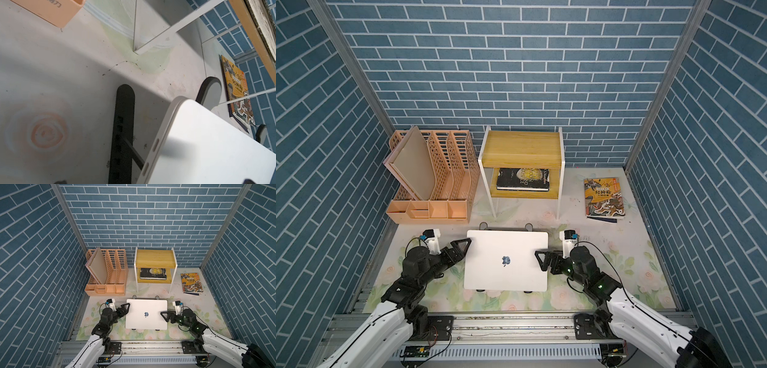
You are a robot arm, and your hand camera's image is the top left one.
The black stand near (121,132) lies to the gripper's left.
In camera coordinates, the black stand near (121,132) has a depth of 0.21 m.
